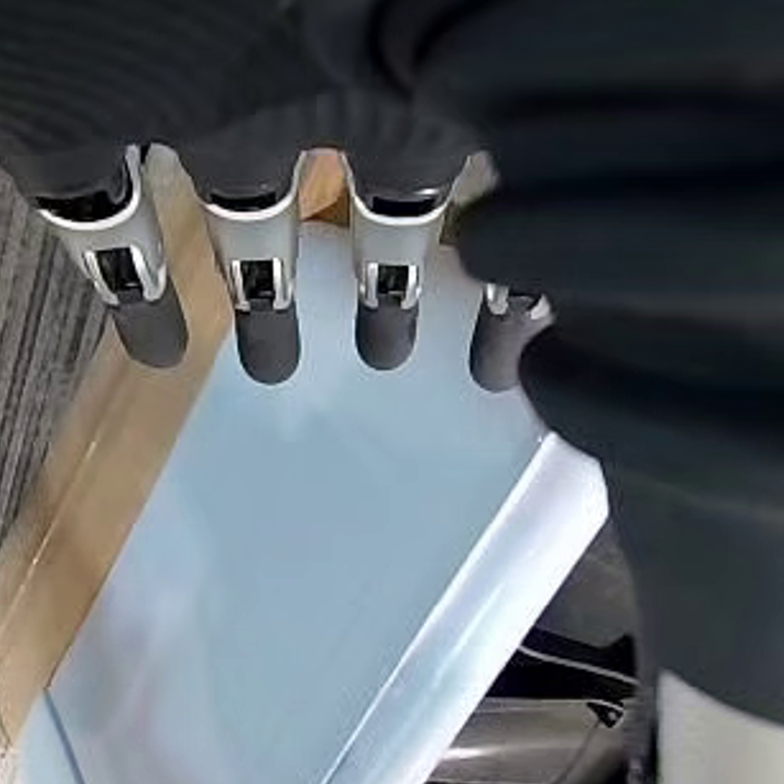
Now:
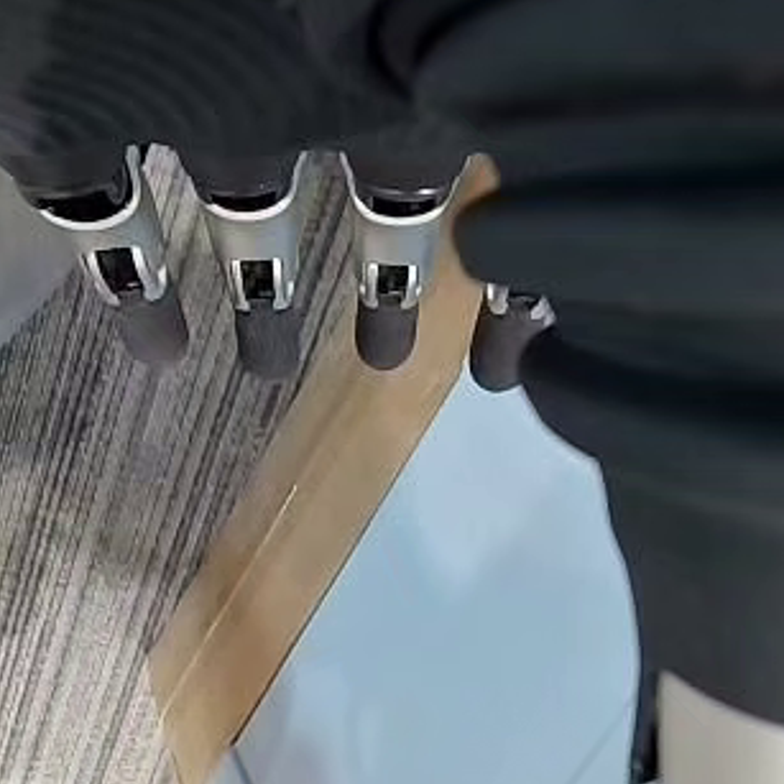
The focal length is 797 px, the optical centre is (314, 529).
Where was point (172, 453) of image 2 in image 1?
out of view
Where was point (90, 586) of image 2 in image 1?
out of view
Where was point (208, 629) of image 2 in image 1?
[24, 577]
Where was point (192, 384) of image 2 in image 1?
out of view
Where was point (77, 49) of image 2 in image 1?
on the gripper
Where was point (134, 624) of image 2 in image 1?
out of view
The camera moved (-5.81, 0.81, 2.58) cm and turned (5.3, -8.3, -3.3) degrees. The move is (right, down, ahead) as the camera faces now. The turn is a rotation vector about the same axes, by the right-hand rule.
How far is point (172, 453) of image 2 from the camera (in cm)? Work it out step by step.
In image 1: out of view, so can't triangulate
Depth ~ 65.9 cm
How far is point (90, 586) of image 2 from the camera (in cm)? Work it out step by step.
In image 1: out of view, so can't triangulate
Depth ~ 68.9 cm
